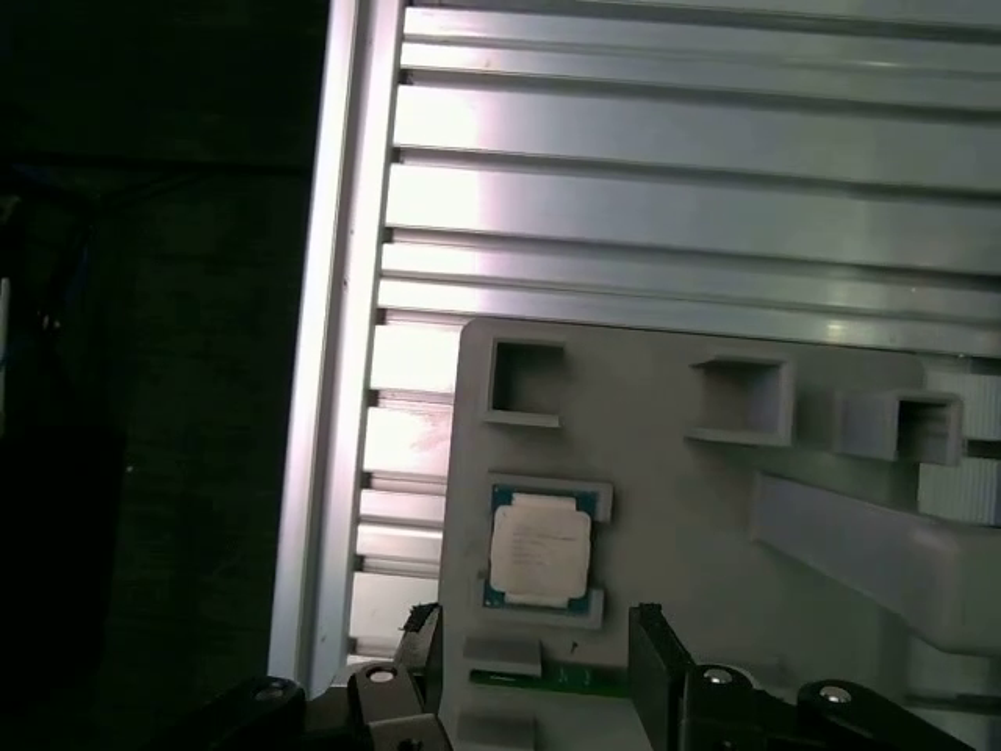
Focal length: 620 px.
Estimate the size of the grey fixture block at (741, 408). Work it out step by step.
True span ≈ 3.7 cm
Edge pixels: (738, 444), (747, 352)
Span in pixels = sqrt((747 - 738)^2 + (444 - 352)^2) = 92 px
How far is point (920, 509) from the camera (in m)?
0.290
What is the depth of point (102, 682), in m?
1.135
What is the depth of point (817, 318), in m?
0.294
